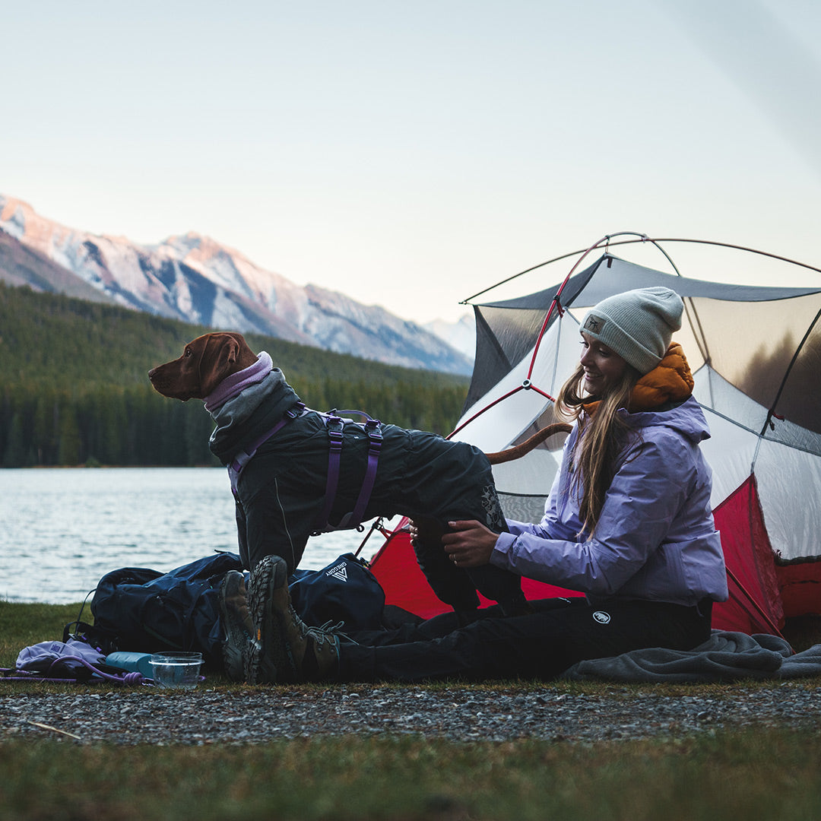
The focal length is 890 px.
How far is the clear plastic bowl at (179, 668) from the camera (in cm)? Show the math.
Edge pixels: (149, 662), (203, 662)
True span ≈ 29.3 cm
Span in the image = 203 − 149 = 54 px
Depth = focal length × true span ÷ span in the image = 890 × 29.3 ÷ 54 = 482.9 cm
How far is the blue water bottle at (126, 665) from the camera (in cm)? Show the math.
Edge pixels: (105, 656), (152, 670)
True span ≈ 28.4 cm
Span in the image = √((152 − 105)² + (670 − 656)²) = 49 px
Depth = focal length × true span ÷ span in the image = 890 × 28.4 ÷ 49 = 515.8 cm
